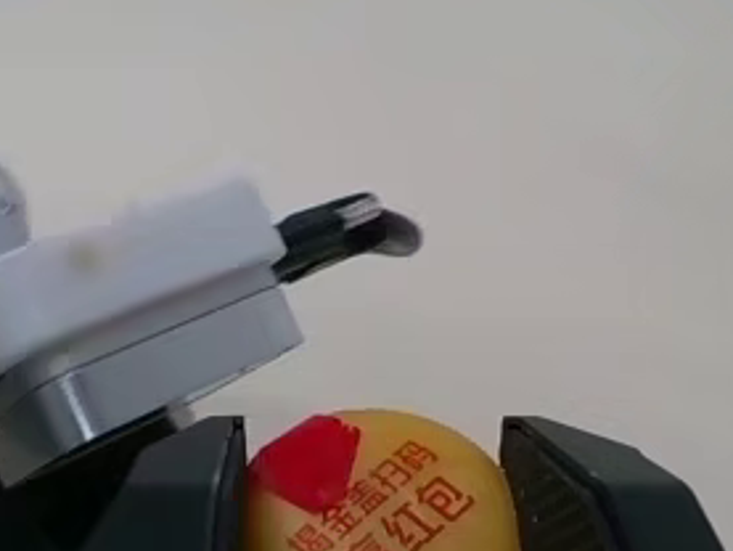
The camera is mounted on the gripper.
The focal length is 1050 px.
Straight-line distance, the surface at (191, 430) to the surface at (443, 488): 0.023 metres.
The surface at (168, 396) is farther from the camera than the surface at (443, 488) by 0.043 metres.
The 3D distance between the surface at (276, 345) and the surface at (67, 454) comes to 0.032 metres.
